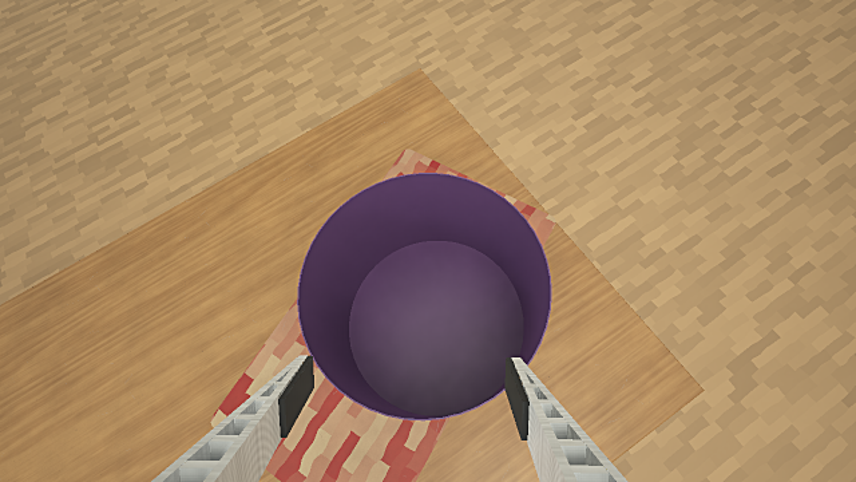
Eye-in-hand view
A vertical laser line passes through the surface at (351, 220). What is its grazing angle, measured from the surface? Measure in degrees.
1
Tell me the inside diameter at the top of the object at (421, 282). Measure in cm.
24
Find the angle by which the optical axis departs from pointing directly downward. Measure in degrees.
23
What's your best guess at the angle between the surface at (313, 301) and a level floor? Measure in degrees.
89
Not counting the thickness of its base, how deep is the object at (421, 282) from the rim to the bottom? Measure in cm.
18
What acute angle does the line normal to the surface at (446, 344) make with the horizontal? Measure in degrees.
90
